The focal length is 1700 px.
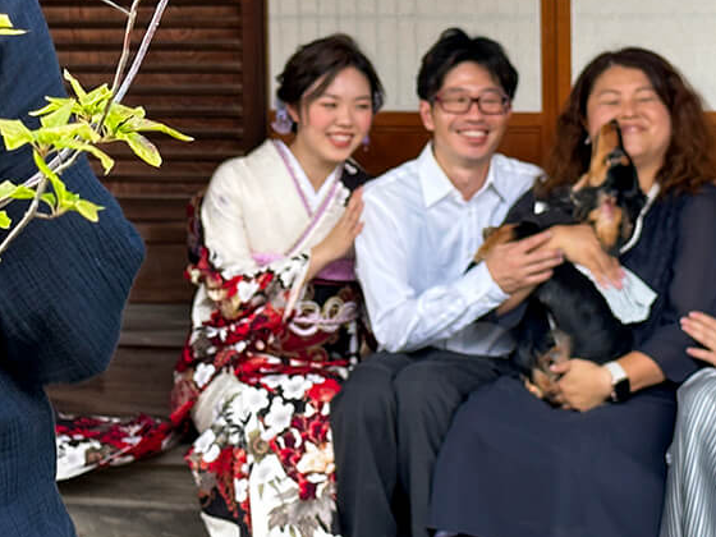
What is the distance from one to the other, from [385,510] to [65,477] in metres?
0.93

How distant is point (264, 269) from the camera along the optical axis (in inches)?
161

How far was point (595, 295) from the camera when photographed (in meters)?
3.95

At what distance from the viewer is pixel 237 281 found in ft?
13.4

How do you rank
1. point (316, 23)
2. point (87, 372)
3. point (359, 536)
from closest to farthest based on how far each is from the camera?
point (87, 372), point (359, 536), point (316, 23)

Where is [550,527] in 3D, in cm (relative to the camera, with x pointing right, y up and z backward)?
(41, -55, -367)

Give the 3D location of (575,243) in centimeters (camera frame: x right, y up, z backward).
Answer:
(50, 6, -393)

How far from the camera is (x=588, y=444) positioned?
3.72 metres

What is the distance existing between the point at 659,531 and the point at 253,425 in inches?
36.8

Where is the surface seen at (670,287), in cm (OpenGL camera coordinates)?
(72, -4, -392)

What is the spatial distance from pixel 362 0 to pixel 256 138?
18.8 inches

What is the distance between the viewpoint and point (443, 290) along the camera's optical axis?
3942mm

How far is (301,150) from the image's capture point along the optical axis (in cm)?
426

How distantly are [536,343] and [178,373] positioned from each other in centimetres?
92

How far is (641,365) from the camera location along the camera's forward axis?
3.84m

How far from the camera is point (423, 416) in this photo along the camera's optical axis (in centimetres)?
380

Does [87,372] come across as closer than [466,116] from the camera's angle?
Yes

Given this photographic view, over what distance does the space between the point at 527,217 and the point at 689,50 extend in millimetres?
807

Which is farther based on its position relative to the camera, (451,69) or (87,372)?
(451,69)

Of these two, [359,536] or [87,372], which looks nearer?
[87,372]

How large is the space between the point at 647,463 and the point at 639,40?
1.31 meters

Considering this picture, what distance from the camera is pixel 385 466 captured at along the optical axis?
3.85 m

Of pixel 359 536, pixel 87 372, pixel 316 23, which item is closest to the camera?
pixel 87 372
